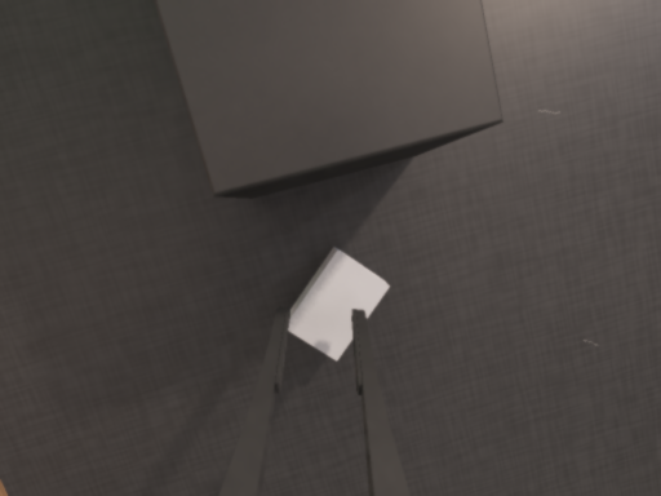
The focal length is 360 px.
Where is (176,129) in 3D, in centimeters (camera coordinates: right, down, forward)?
(-7.1, -5.4, 16.6)

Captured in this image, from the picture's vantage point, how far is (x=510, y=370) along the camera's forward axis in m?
0.20

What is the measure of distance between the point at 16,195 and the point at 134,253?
5.7 centimetres

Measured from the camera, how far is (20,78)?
15.8cm

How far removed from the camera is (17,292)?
0.556 feet

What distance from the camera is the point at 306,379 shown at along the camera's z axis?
0.613 ft

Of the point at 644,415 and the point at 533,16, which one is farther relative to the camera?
the point at 644,415

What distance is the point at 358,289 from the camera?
0.17 m

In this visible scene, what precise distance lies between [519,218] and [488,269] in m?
0.03

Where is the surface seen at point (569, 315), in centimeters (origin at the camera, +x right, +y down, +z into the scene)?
(12.9, 3.6, 19.4)

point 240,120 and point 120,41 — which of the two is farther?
point 120,41

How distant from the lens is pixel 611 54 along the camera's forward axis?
0.18 meters

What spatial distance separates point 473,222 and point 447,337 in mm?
61

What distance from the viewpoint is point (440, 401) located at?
0.20m

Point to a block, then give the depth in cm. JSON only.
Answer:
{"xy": [335, 302], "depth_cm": 16.7}

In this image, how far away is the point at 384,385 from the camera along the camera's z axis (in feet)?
0.63

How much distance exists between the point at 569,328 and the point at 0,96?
297mm

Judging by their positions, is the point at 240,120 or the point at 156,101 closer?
the point at 240,120
